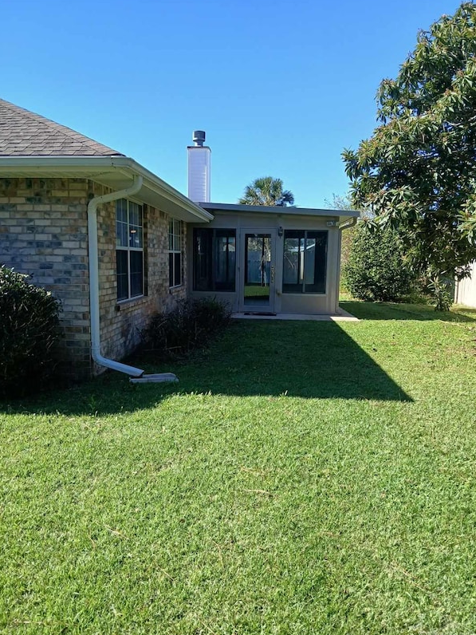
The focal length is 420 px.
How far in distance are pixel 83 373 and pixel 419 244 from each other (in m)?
6.37

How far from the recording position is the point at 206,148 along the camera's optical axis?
44.1ft

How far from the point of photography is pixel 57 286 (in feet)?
18.5

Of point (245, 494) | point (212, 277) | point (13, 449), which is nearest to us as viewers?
point (245, 494)

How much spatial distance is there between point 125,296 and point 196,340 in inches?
64.5

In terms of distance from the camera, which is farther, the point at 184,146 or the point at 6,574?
the point at 184,146

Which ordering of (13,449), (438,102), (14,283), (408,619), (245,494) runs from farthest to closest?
1. (438,102)
2. (14,283)
3. (13,449)
4. (245,494)
5. (408,619)

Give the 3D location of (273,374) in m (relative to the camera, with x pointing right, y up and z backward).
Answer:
(0.54, -0.86, -6.28)

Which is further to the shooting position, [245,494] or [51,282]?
[51,282]

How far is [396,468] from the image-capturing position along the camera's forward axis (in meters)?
3.48

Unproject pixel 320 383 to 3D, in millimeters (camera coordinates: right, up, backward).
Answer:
(1146, -920, -5838)

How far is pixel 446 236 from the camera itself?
754 centimetres

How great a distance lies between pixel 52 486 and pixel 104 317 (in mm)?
3332

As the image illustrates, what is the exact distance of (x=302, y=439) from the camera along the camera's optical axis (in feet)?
13.0

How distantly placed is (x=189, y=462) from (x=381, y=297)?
15.0m

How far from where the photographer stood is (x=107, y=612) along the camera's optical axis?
2024mm

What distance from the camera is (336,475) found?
3356 millimetres

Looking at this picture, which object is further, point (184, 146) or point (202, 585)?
point (184, 146)

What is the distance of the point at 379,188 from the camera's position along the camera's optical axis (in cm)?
711

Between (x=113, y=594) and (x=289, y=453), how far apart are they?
75.2 inches

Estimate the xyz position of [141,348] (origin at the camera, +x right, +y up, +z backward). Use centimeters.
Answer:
(-179, -57, -777)

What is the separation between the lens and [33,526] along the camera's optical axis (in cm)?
264

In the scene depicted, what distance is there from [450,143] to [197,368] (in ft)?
17.3
